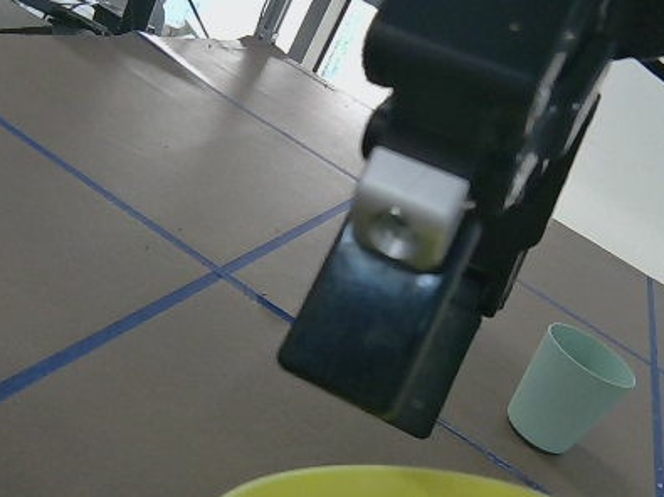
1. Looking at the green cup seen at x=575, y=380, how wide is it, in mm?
68
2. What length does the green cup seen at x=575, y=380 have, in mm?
103
